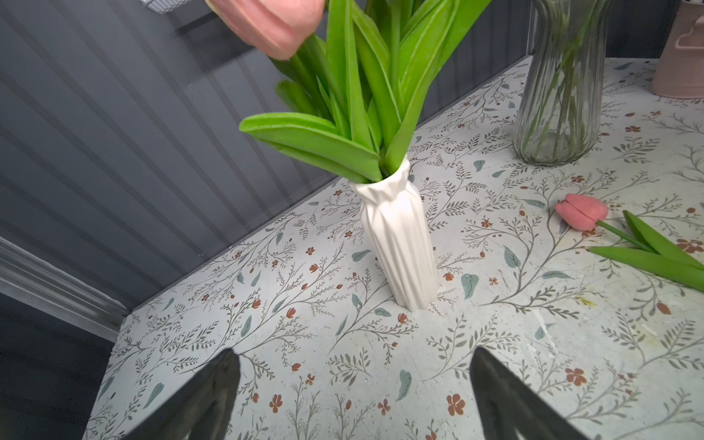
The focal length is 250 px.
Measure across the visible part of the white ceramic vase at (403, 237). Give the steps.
True span ≈ 5.4 cm
Edges: (373, 248), (428, 229)
Apparent span = √((428 − 373)² + (248 − 229)²) = 58 px
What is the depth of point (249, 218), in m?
0.56
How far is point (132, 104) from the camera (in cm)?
39.2
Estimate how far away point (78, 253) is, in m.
0.45
